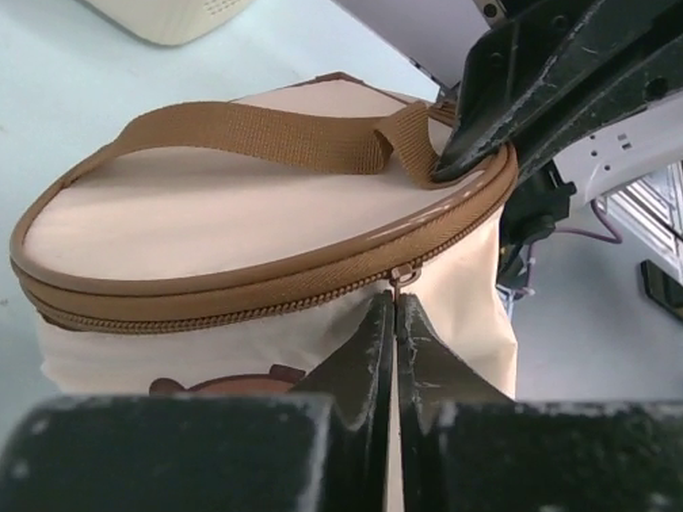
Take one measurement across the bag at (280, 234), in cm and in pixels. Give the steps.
True span ≈ 14.8 cm
Edge pixels: (14, 233), (496, 236)
Span in the image = √((496 - 14)² + (236 - 233)²) = 482 px
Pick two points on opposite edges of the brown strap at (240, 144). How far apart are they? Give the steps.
True span ≈ 11.9 cm
Edge pixels: (110, 144), (431, 145)
Span in the image = √((431 - 110)² + (145 - 144)²) = 321 px
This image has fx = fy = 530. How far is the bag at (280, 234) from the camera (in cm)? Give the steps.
Depth = focal length · true span / span in the image = 530 · 14.8 / 482 = 16.3 cm
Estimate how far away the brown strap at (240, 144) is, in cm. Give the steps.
Depth = focal length · true span / span in the image = 530 · 11.9 / 321 = 19.6 cm
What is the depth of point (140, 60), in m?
0.474
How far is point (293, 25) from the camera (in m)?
0.620
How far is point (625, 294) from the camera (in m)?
0.789
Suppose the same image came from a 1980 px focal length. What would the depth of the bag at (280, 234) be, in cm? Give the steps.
Depth = focal length · true span / span in the image = 1980 · 14.8 / 482 = 60.8 cm
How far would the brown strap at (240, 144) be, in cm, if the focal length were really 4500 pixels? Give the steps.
Depth = focal length · true span / span in the image = 4500 · 11.9 / 321 = 166.8 cm
